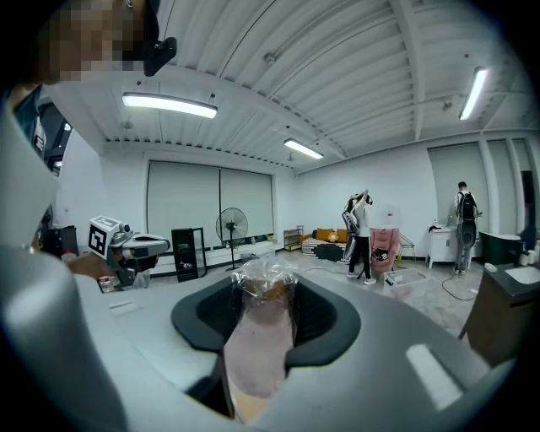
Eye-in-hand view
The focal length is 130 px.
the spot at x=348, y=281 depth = 189.5 cm
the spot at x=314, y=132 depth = 215.0 cm
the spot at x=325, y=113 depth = 174.8 cm
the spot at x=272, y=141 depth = 270.7 cm
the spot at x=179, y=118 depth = 157.6 cm
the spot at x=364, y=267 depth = 174.7 cm
